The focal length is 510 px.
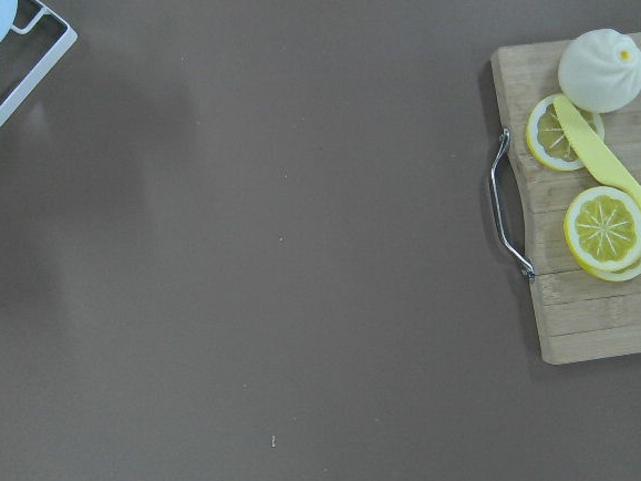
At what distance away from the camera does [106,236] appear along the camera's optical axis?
1.219ft

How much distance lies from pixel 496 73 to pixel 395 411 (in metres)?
0.261

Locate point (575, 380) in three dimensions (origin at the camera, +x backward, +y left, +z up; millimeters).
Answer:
(-374, -183, -101)

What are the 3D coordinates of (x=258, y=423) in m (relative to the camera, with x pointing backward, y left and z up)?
(-0.361, 0.043, -0.128)

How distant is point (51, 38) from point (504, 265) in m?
0.378

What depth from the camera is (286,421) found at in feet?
1.189

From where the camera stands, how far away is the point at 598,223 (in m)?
0.361

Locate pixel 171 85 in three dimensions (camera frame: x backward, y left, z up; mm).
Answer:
(-387, 113, 117)

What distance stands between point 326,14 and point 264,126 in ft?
0.335

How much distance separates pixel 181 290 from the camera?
0.369m

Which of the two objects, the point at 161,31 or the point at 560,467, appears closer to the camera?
the point at 560,467

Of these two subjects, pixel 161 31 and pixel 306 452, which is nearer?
pixel 306 452

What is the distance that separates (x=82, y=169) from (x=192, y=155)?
81 millimetres

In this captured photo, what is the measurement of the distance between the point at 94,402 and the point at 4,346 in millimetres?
75

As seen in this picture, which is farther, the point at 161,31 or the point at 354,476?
the point at 161,31

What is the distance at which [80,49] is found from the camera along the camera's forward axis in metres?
0.387

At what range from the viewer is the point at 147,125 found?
15.06 inches

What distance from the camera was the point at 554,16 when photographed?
0.407 metres

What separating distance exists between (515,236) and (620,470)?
0.593ft

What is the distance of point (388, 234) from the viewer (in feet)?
1.250

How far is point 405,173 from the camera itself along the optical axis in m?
0.386
